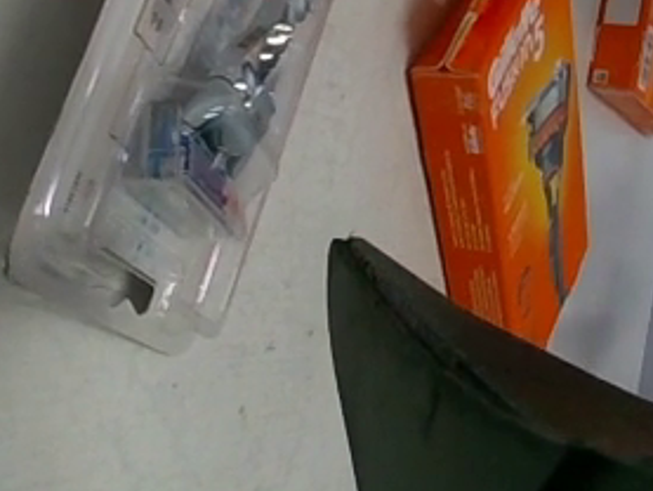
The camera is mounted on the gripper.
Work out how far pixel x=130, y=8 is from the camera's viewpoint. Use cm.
~16.3 cm
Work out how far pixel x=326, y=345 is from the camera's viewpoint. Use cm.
~31.5 cm
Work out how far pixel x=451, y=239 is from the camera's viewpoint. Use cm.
~37.9 cm
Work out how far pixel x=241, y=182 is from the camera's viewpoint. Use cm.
~21.4 cm
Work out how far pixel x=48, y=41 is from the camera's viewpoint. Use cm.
~18.0 cm
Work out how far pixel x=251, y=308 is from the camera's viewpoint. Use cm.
~27.0 cm
